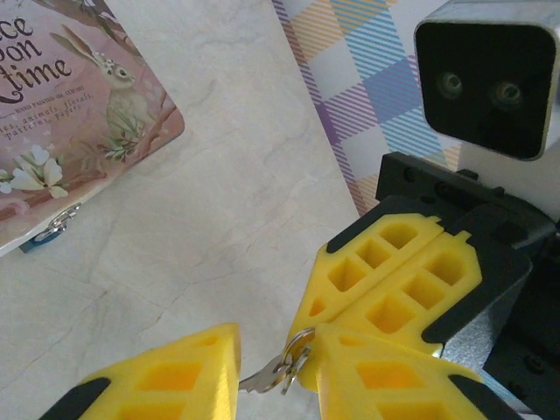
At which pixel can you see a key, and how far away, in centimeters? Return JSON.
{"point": [265, 377], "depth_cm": 9.6}
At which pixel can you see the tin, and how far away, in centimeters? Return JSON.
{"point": [79, 131], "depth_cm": 21.5}
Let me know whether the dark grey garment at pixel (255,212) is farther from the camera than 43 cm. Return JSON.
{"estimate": null}
